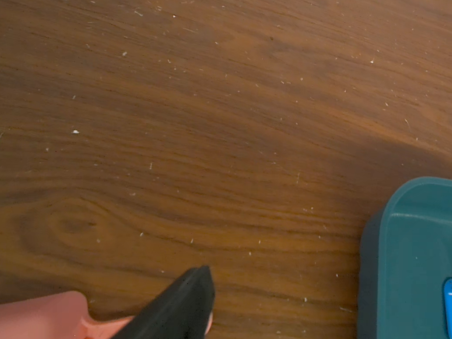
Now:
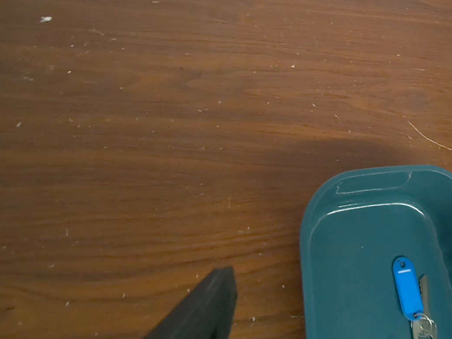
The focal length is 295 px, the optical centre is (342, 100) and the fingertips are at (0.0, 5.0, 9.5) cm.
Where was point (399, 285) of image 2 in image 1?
[448, 306]
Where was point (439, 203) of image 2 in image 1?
out of view
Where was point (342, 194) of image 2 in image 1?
[412, 200]
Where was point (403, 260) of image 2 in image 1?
out of view
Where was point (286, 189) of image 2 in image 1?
[351, 179]
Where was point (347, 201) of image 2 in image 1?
[414, 208]
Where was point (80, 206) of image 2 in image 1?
[165, 144]
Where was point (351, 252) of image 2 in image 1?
[406, 260]
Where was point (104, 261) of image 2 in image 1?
[179, 202]
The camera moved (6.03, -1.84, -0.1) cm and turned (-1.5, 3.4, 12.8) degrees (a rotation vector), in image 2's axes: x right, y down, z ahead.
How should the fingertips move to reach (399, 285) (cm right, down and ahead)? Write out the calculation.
Same point in image 1: (448, 306)
Lens distortion: small
With the camera's turn undone = (448, 306) rotated by (1.5, -3.4, -12.8) degrees = (467, 265)
Parallax in x = 467 − 399 = 68 px
Pixels from centre = 467 − 342 = 125 px
Depth = (focal length × move right − pixels from centre × move ahead) ÷ parallax = (295 × 6.03 − 125 × (-0.1)) ÷ 68 = (1778.85 − (-12.5)) ÷ 68 = 1791.35 ÷ 68 = 26.3 cm
Right of the camera ≈ 5.0 cm
Down from the camera ≈ 15.4 cm
From the fingertips = (right, down, depth) − fingertips = (5.0, 15.4, 26.3) − (0.0, 5.0, 9.5) = (5.0, 10.4, 16.8) cm
Between the fingers? no
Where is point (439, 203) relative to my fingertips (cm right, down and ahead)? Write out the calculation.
Same point in image 1: out of view, so can't triangulate
Estimated depth ≈ 28.5 cm
Right of the camera ≈ 9.4 cm
Down from the camera ≈ 9.3 cm
From the fingertips = (right, down, depth) − fingertips = (9.4, 9.3, 28.5) − (0.0, 5.0, 9.5) = (9.4, 4.3, 19.0) cm
Between the fingers? no
